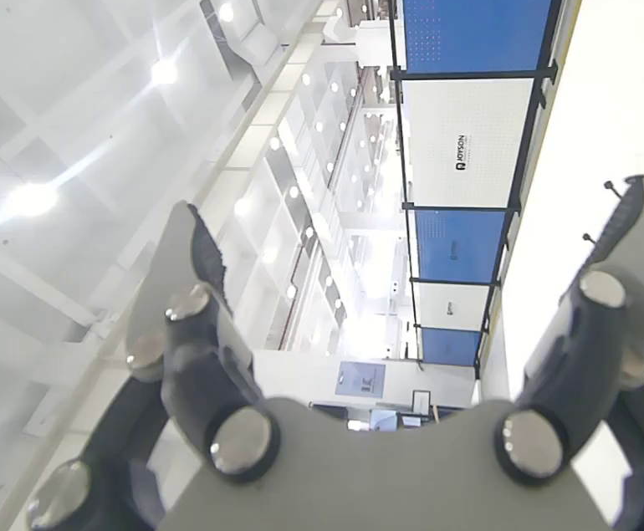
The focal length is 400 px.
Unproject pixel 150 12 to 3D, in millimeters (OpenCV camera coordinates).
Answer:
(-2003, -3023, 4413)

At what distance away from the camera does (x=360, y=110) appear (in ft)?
23.09

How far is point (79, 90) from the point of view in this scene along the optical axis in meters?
4.13

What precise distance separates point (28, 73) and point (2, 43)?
11.22 inches

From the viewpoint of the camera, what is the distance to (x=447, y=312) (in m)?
4.79

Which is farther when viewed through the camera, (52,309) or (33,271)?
(52,309)

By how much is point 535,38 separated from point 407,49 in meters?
0.82

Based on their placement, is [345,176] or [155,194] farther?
[345,176]

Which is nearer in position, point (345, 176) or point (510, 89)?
point (510, 89)

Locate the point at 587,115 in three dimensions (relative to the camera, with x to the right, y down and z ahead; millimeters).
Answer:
(273, -149, 316)

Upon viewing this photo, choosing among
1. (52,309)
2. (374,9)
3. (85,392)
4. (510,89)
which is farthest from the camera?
(374,9)

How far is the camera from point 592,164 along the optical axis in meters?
0.32

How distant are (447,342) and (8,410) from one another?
16.334 ft

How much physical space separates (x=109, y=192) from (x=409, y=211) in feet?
11.62

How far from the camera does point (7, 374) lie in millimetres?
4894

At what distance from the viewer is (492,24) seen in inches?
75.24

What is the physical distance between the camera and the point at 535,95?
7.190 ft

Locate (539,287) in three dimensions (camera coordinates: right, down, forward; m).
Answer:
(0.331, 0.033, 0.527)

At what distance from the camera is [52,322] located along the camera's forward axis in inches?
201.65

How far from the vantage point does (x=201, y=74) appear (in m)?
5.25

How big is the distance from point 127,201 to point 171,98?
140.7 centimetres

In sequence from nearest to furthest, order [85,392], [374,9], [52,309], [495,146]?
[495,146], [52,309], [85,392], [374,9]

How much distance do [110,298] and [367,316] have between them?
11.999 feet
